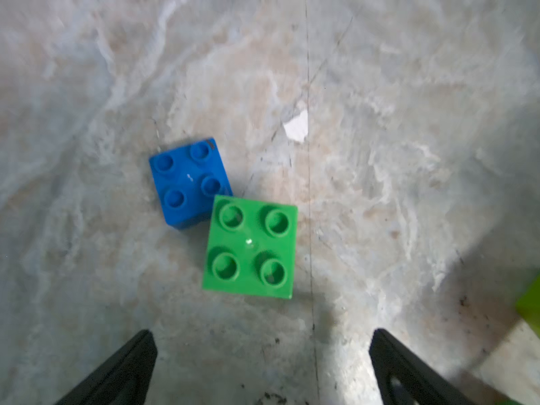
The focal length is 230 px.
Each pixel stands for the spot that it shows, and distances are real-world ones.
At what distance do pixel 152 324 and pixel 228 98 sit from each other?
4.87 inches

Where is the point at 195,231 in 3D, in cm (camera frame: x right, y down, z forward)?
(-4.0, 1.5, 12.0)

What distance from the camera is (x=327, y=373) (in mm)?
113

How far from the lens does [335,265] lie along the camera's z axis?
125 millimetres

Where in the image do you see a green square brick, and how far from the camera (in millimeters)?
(250, 247), 83 millimeters

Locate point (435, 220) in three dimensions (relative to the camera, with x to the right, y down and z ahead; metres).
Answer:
(0.098, 0.010, 0.138)

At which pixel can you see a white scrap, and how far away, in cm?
(296, 128), 14.0 cm

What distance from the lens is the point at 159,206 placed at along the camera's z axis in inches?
4.73

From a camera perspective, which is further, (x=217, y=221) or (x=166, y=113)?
(x=166, y=113)

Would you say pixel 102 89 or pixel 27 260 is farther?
pixel 102 89

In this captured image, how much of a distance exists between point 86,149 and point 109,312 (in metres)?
0.08

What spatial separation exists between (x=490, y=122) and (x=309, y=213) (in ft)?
0.46

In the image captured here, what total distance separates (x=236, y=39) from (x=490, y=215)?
0.19 m

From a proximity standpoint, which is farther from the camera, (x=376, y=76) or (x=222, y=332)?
(x=376, y=76)

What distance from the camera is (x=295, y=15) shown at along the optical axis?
15.9cm

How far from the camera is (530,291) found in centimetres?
13.3

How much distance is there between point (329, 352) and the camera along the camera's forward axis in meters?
0.12

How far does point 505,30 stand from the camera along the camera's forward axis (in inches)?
6.99

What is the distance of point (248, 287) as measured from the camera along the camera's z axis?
81 mm
